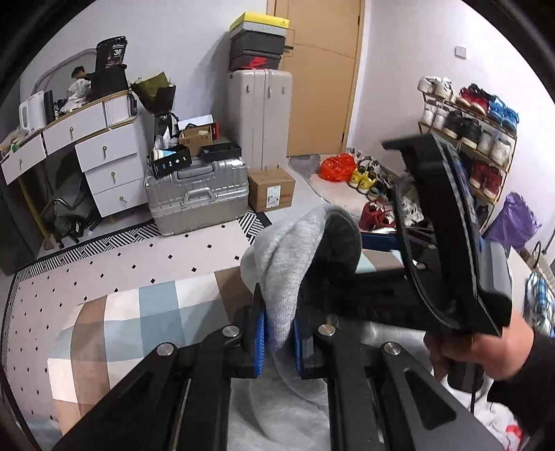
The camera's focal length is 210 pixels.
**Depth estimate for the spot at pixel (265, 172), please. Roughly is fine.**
Looks like 113cm.

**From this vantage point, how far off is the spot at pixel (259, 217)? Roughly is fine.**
Somewhere near 109cm.

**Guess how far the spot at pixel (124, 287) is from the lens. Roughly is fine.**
Around 70cm.

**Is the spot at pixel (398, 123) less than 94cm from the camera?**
no

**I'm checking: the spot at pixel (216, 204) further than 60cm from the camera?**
yes

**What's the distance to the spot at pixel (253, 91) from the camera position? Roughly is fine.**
About 89cm from the camera.

